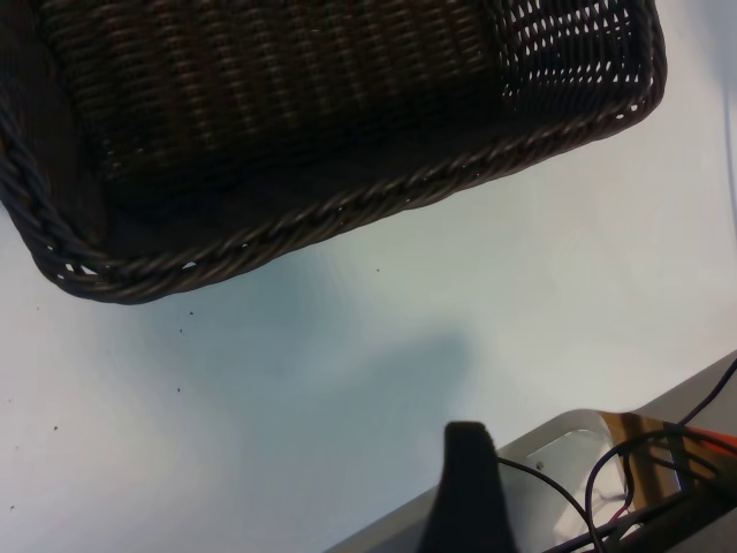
* **the spot at x=215, y=391 range from camera:** 31.7 centimeters
* **the spot at x=335, y=204 depth from viewpoint:** 24.8 centimeters
* **depth order the spot at x=165, y=104 vs the spot at x=548, y=76 - farther:** the spot at x=548, y=76
* **the spot at x=623, y=400 to the spot at x=278, y=230 straight line:** 30.0 centimeters
* **distance camera to the spot at x=211, y=69:** 30.4 centimeters
* **the spot at x=278, y=230 distance from viewpoint:** 24.1 centimeters
* **true distance the spot at x=215, y=391 to the spot at x=165, y=104:** 14.9 centimeters
